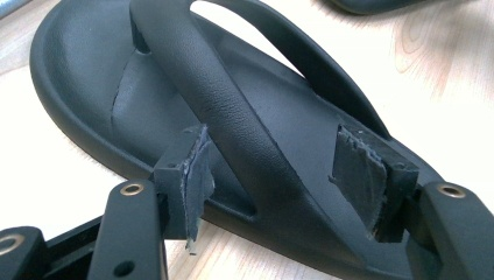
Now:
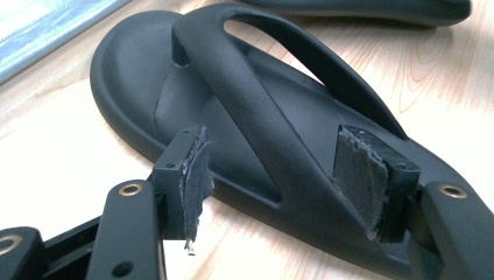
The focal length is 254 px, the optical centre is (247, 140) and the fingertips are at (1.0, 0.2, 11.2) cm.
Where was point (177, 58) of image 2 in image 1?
[138, 45]
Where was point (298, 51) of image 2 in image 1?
[280, 42]
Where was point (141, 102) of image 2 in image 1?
[95, 96]
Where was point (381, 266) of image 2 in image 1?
[361, 277]
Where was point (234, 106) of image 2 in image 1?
[202, 108]
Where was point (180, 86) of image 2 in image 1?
[142, 78]
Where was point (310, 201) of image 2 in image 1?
[287, 213]
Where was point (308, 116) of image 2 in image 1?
[287, 113]
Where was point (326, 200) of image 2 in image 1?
[304, 212]
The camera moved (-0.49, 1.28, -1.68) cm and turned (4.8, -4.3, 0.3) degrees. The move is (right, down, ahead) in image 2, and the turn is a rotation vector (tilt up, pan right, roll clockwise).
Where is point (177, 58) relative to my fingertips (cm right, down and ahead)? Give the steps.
In image 1: (138, 45)
Lens distortion: small
Corrected for the turn = (138, 45) rotated by (-4.8, 4.3, -0.3) degrees = (162, 71)
Parallax in x = 162 - 177 = -15 px
Pixels from centre = 162 - 247 = -85 px
Depth = (focal length * move right - pixels from centre * move ahead) / parallax = (254 * (-0.49) - (-85) * (-1.68)) / (-15) = (-124.46 - 142.8) / (-15) = -267.26 / (-15) = 17.8 cm
Right of the camera = (x - centre x) * depth / focal length = (177 - 247) * 17.8 / 254 = -4.9 cm
Down from the camera = (y - centre y) * depth / focal length = (58 - 140) * 17.8 / 254 = -5.7 cm
Offset = (right, down, depth) - fingertips = (-4.9, -5.7, 17.8) - (1.0, 0.2, 11.2) = (-5.9, -5.9, 6.6) cm
Is that point where the fingertips would close? no
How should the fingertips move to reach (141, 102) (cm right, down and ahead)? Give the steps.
In image 1: (95, 96)
Lens distortion: small
Corrected for the turn = (95, 96) rotated by (-4.8, 4.3, -0.3) degrees = (121, 120)
Parallax in x = 121 - 141 = -20 px
Pixels from centre = 121 - 247 = -126 px
Depth = (focal length * move right - pixels from centre * move ahead) / parallax = (254 * (-0.49) - (-126) * (-1.68)) / (-20) = (-124.46 - 211.68) / (-20) = -336.14 / (-20) = 16.8 cm
Right of the camera = (x - centre x) * depth / focal length = (141 - 247) * 16.8 / 254 = -7.0 cm
Down from the camera = (y - centre y) * depth / focal length = (102 - 140) * 16.8 / 254 = -2.5 cm
Offset = (right, down, depth) - fingertips = (-7.0, -2.5, 16.8) - (1.0, 0.2, 11.2) = (-8.0, -2.7, 5.6) cm
Is that point where the fingertips would close? no
